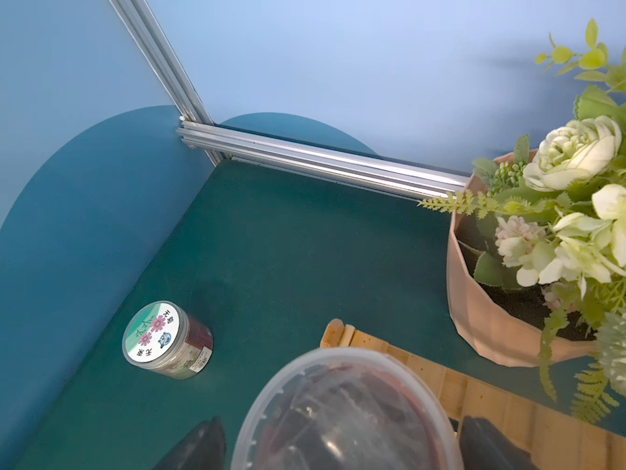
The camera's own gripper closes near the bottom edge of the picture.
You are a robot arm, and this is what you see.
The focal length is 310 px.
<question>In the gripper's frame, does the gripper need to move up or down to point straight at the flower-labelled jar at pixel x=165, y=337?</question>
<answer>down</answer>
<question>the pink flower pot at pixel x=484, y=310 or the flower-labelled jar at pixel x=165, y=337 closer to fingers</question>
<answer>pink flower pot</answer>
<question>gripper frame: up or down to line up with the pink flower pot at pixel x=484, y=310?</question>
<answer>down</answer>
